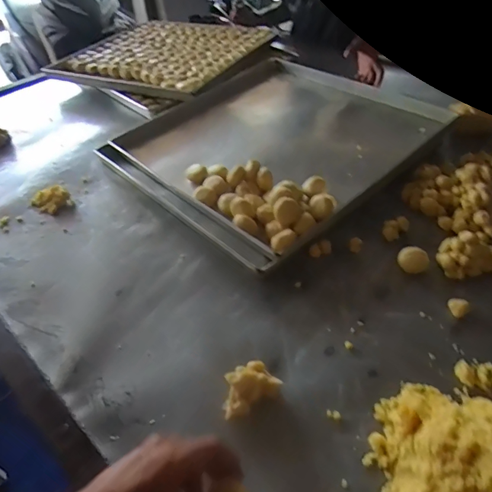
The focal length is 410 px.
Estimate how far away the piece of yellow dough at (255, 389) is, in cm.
45.8
